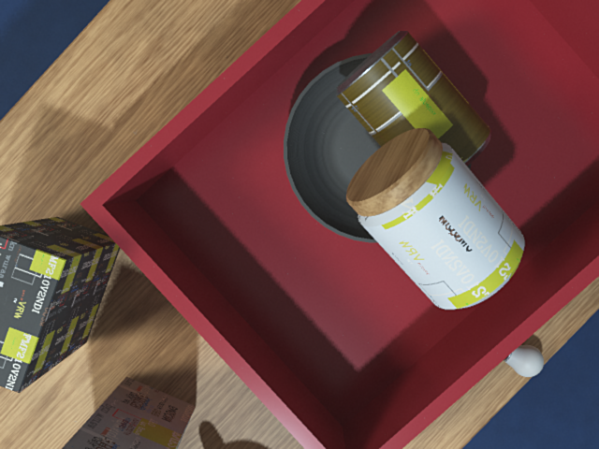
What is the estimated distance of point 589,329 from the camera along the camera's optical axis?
4.893ft

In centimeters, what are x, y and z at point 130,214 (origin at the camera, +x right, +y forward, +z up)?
(-13.8, 64.6, 0.8)

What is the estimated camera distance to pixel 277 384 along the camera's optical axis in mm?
626

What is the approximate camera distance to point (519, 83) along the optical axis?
69.8cm

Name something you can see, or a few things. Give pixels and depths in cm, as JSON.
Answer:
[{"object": "can", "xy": [411, 98], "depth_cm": 59.1}, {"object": "bulb", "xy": [526, 360], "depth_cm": 68.8}]

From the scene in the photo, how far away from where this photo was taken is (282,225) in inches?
27.83

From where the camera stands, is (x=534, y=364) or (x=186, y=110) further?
(x=534, y=364)

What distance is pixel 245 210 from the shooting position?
0.706 m

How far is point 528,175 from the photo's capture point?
703 millimetres

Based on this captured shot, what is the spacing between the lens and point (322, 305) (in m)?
0.711

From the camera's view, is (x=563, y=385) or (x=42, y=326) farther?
(x=563, y=385)

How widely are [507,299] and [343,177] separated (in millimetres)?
175

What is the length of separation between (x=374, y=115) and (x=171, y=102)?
0.658 feet

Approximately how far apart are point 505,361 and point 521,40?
283mm

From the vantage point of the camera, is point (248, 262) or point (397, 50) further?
point (248, 262)

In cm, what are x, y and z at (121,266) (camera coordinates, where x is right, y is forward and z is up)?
(-16.1, 71.3, -3.8)

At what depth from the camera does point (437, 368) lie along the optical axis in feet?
2.143

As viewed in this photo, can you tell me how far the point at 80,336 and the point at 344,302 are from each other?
0.764 feet
